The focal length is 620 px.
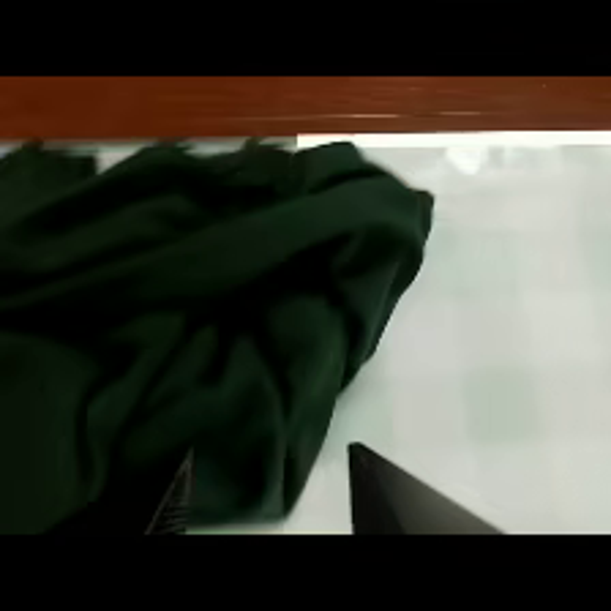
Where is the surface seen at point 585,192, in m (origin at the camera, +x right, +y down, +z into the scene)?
(0.192, -0.088, 0.376)

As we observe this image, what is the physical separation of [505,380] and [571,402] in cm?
3.9

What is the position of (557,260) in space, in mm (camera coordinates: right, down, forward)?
(170, -46, 364)

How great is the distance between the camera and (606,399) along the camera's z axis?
1.127 ft

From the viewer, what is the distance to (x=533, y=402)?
0.336 m

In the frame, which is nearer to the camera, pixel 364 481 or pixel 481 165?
pixel 364 481

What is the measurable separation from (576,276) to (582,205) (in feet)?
0.151

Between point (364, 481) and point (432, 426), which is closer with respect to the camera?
point (364, 481)

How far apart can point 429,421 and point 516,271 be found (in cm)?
10.6

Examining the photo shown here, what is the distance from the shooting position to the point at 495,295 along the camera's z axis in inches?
13.97

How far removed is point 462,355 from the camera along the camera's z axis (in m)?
0.339

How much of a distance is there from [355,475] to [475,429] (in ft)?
0.553

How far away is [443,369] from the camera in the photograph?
33.6cm

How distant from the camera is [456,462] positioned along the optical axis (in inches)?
12.79

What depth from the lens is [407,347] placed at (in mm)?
338

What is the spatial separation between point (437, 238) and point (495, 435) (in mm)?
116

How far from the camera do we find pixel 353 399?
0.332 m

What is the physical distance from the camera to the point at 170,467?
0.171 m

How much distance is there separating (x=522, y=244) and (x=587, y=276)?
0.136ft

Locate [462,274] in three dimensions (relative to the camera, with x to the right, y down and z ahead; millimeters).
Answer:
(113, -37, 357)
